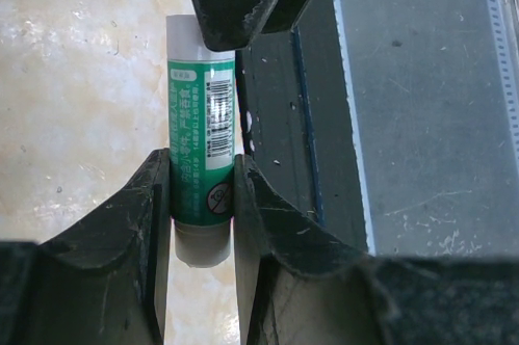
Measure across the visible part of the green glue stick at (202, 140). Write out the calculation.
Actual size: about 1.8 cm
Edges: (169, 141), (234, 140)
Size in the image = sqrt((234 - 169)^2 + (141 - 140)^2) = 65 px
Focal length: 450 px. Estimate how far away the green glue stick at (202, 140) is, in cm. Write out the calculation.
Distance = focal length * actual size / size in the image = 450 * 1.8 / 65 = 12.5 cm
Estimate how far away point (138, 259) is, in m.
0.076
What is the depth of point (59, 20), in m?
0.253
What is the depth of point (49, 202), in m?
0.234
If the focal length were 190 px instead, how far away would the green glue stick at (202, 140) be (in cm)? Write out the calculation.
Distance = focal length * actual size / size in the image = 190 * 1.8 / 65 = 5.3 cm
